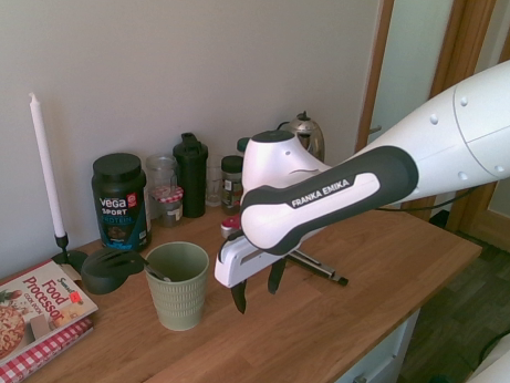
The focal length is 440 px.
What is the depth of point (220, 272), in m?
0.747
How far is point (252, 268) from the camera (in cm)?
77.2
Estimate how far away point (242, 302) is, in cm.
81.1
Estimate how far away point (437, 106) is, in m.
0.455
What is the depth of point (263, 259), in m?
0.783
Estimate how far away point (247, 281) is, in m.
0.791
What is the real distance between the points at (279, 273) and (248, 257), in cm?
12.9
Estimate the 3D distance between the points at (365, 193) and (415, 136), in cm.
7.7
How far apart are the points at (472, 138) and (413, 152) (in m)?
0.054
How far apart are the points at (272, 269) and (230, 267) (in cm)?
15.9
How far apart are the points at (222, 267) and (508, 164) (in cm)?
43.6
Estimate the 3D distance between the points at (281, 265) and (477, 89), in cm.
49.6
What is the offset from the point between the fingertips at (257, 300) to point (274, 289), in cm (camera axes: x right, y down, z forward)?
3.7, -2.0, 0.9
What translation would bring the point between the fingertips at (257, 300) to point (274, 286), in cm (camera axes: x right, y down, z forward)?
3.6, -2.7, 0.6
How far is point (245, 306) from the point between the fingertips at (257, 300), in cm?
5.0
